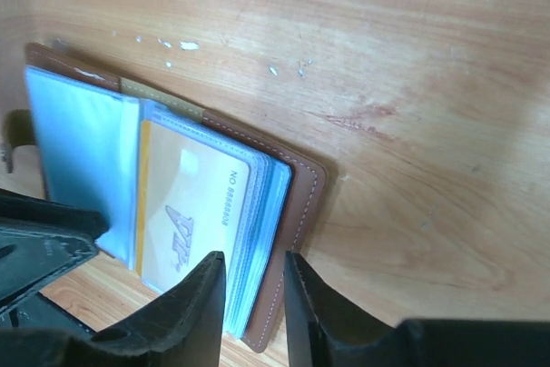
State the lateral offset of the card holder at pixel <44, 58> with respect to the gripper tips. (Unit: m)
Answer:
0.098 m left to line up with the card holder at pixel <44, 58>.
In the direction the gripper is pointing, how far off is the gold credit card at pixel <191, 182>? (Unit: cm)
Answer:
Approx. 3.4 cm.
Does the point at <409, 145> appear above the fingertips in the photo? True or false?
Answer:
True.
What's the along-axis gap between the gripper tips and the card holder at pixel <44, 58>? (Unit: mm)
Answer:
100 mm more.
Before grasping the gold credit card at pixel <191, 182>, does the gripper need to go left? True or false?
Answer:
true
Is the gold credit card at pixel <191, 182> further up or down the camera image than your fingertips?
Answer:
In the camera image, the gold credit card at pixel <191, 182> appears further up.
